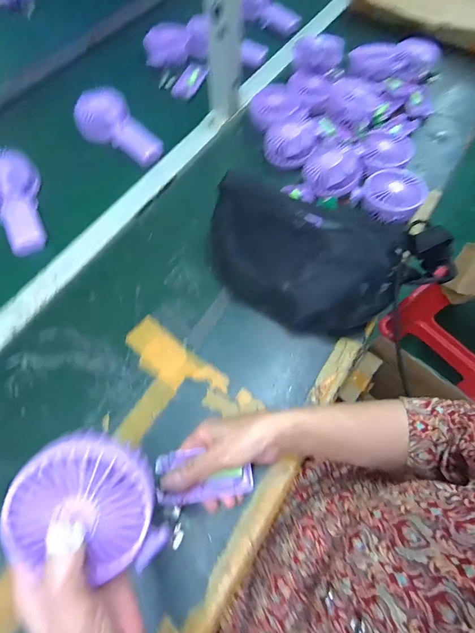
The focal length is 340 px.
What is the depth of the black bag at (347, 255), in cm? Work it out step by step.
Edge pixels: (213, 211), (454, 275)
Physical size: about 33.4 cm
Size in pixels = sqrt((454 - 213)^2 + (275 - 211)^2) = 249 px
Distance = focal length * physical size / size in pixels = 340 * 33.4 / 249 = 45.6 cm
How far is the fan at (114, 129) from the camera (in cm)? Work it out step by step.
Edge pixels: (83, 92), (147, 167)
Physical size: about 17.2 cm
Size in pixels = sqrt((147 - 83)^2 + (167 - 92)^2) = 99 px
Distance = focal length * physical size / size in pixels = 340 * 17.2 / 99 = 59.1 cm
